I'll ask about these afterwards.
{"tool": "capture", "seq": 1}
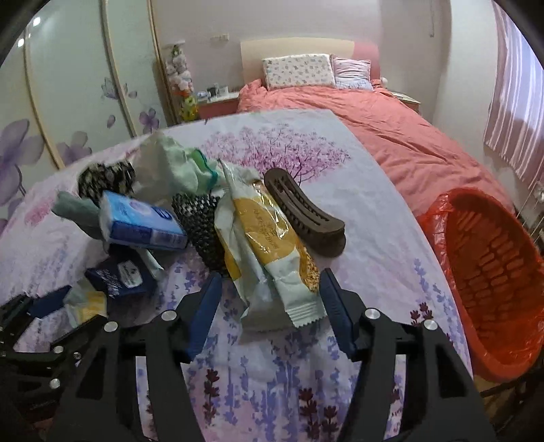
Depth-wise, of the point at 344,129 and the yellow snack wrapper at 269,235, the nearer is the yellow snack wrapper at 269,235.
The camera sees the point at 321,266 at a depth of 6.0 inches.
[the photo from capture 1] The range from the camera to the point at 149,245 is 5.1 inches.
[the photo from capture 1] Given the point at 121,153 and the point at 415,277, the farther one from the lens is the point at 121,153.
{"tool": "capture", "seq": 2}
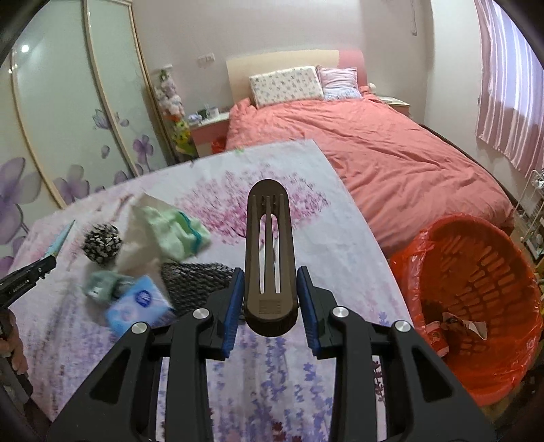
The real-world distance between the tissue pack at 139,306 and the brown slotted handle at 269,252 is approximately 6.0 inches.
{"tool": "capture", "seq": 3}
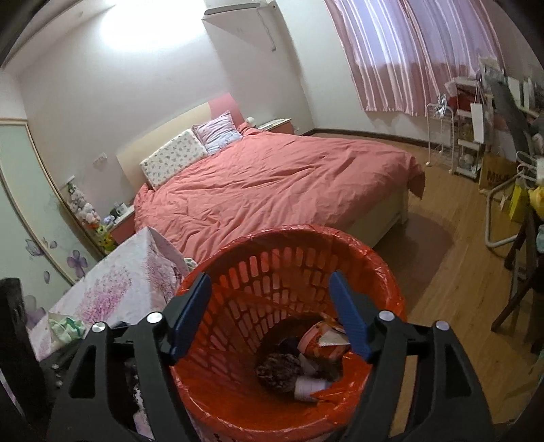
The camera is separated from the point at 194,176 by 65.1 inches.
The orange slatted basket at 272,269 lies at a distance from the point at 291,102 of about 112.1 inches.
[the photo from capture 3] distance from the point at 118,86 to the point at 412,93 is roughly 115.7 inches
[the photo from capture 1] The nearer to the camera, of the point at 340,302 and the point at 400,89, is the point at 340,302.
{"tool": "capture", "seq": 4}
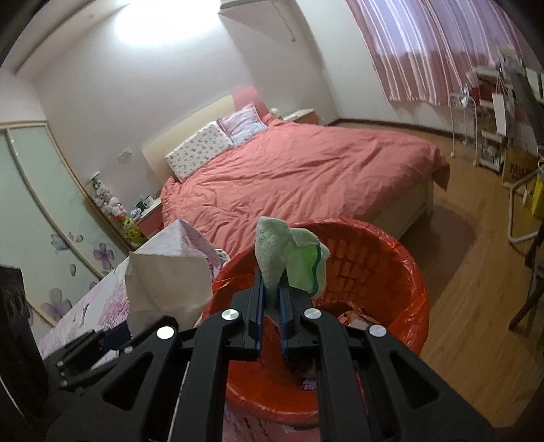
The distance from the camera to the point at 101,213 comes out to 71.4 inches.
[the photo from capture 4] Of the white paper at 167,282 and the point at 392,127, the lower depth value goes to the white paper at 167,282.
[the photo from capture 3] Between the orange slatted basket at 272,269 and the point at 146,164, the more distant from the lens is the point at 146,164.
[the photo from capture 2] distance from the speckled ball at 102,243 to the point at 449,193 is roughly 40.0 inches
